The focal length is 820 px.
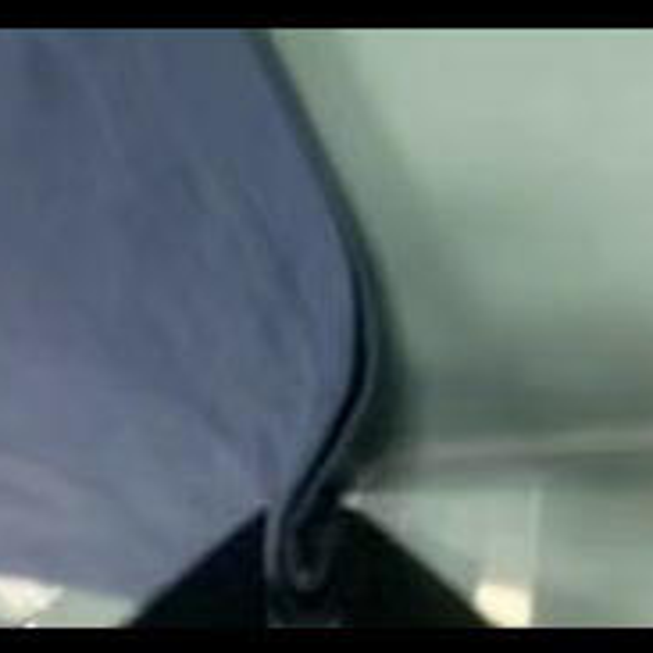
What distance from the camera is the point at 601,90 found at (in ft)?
0.370

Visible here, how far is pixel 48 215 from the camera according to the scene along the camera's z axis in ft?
0.594

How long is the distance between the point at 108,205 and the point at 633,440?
0.113 m

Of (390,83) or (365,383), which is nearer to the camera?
(390,83)

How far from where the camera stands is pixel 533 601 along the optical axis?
0.183 m

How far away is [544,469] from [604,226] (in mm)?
55

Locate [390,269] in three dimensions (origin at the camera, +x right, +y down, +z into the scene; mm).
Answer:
(11, -10, 147)

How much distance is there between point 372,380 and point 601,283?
2.08 inches

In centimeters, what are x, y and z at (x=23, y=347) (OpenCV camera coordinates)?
(-8.0, 0.6, 21.4)

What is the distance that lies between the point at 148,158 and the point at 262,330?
4.1 centimetres

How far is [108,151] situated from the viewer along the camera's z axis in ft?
0.535

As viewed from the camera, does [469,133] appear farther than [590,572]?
No

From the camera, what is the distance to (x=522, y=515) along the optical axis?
0.171 metres

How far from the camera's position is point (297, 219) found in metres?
0.153

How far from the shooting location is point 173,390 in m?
0.195

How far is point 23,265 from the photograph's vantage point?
195 millimetres

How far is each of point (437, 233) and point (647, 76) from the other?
0.040 meters

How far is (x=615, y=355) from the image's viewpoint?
0.444 ft

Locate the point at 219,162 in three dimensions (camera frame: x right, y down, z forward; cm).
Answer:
(-2.0, -3.0, 15.3)

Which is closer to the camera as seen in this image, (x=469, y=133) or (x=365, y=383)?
(x=469, y=133)

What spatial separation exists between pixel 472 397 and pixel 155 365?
0.079 meters
